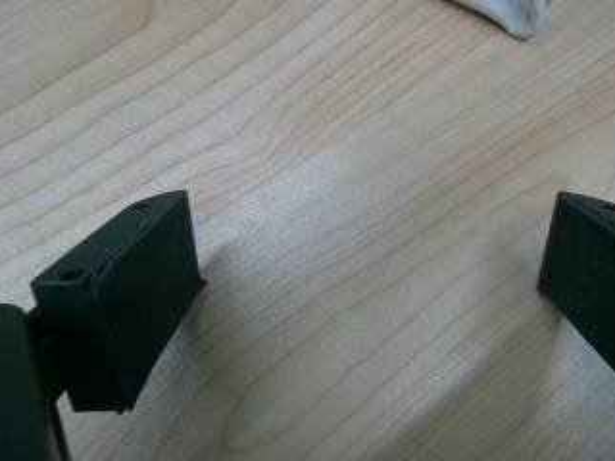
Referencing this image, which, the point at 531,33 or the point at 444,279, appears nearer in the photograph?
the point at 444,279

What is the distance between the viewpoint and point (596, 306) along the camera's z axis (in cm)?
7.3

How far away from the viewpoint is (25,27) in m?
0.141

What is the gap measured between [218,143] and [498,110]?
82mm

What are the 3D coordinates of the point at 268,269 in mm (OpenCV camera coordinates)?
(-9, 10, 104)

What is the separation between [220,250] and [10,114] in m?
0.077

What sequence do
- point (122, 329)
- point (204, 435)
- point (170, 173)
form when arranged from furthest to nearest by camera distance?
1. point (170, 173)
2. point (204, 435)
3. point (122, 329)

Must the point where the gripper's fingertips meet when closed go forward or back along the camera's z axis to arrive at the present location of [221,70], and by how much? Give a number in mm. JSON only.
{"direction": "forward", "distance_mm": 23}

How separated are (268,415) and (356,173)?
63mm

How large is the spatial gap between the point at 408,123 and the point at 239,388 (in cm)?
8.3

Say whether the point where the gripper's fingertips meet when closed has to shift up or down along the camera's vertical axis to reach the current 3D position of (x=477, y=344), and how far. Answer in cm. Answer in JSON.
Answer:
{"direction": "down", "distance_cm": 3.1}

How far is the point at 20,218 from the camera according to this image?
11.4 cm

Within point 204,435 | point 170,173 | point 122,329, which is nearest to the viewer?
point 122,329

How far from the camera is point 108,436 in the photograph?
9.2 centimetres

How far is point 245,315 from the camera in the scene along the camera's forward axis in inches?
3.93

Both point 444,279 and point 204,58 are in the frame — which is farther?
point 204,58

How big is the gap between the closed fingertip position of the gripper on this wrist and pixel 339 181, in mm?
12

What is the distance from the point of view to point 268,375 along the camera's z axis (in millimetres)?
94

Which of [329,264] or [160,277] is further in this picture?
[329,264]

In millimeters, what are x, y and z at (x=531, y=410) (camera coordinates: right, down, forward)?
(49, 39, 87)

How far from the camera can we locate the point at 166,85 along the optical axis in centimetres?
12.9

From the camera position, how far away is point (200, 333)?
0.099 meters

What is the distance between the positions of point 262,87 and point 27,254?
76 mm

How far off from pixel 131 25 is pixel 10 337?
0.371ft

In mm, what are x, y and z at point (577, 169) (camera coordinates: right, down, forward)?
(75, -17, 109)

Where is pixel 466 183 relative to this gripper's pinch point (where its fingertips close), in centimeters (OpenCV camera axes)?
(2.9, -0.8, 0.3)

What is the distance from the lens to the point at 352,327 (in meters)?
0.097
